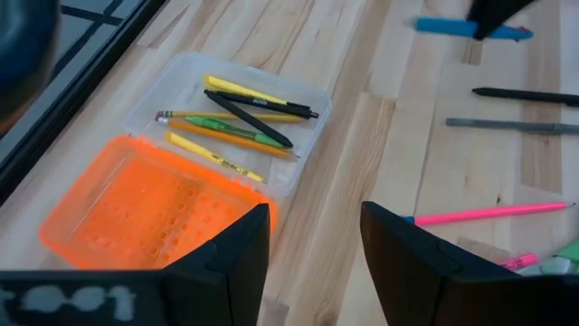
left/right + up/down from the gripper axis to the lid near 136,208 18.1 cm to the left and 9.7 cm down
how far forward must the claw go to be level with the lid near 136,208 Around 18.7 cm
